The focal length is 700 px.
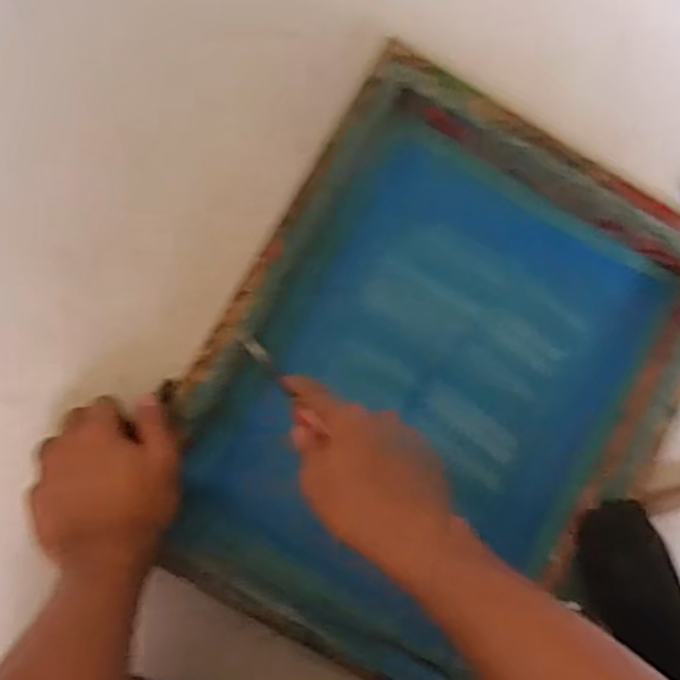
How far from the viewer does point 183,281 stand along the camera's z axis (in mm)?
593

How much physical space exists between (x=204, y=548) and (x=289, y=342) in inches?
6.72

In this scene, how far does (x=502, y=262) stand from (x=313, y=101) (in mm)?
212

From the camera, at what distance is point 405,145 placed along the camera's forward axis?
594mm

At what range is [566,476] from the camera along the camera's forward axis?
0.59 m

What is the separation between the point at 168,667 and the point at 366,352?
28.0 centimetres

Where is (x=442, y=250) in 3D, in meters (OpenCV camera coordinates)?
(0.088, -0.077, 0.604)

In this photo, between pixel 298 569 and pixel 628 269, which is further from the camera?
pixel 628 269

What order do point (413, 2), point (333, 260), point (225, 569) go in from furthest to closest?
point (413, 2) → point (333, 260) → point (225, 569)

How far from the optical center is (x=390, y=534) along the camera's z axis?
0.40m

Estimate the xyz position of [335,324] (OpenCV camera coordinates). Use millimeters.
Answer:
(-4, -13, 581)

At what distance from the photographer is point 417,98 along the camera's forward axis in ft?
1.94

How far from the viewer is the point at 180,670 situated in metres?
0.45

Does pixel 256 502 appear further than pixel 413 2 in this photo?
No

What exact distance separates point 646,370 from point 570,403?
2.79 inches

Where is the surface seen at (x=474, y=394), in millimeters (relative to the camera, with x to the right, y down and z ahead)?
(115, 47, 596)

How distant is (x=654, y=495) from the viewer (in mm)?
561

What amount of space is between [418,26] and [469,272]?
23.7 cm

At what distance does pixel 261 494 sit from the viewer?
0.53 m

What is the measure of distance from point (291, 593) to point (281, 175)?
1.116 ft

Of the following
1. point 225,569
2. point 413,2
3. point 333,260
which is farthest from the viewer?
point 413,2

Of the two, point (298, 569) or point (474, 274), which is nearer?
point (298, 569)

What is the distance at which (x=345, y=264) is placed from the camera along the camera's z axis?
589 millimetres
